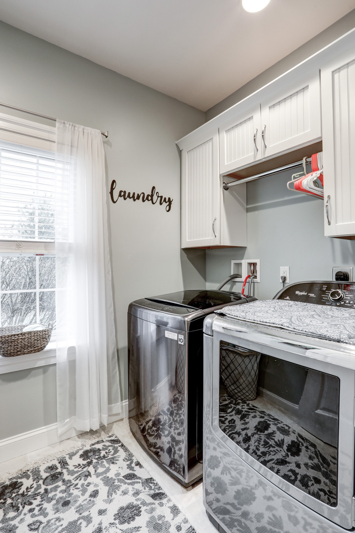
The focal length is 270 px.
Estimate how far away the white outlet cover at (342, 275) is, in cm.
157.3
